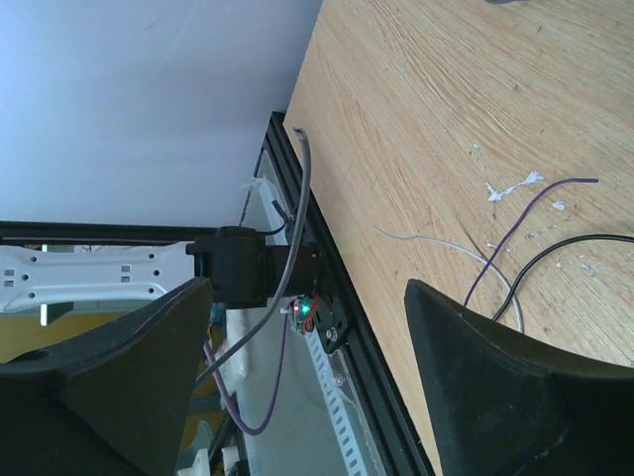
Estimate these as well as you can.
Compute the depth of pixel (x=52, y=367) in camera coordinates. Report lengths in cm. 6.4
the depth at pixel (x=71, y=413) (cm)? 6.6
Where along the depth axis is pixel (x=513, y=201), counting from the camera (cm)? 24.7
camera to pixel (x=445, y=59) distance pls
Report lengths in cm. 30.4
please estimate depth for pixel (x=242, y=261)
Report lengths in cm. 41.5
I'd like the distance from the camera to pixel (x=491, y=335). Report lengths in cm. 8.8
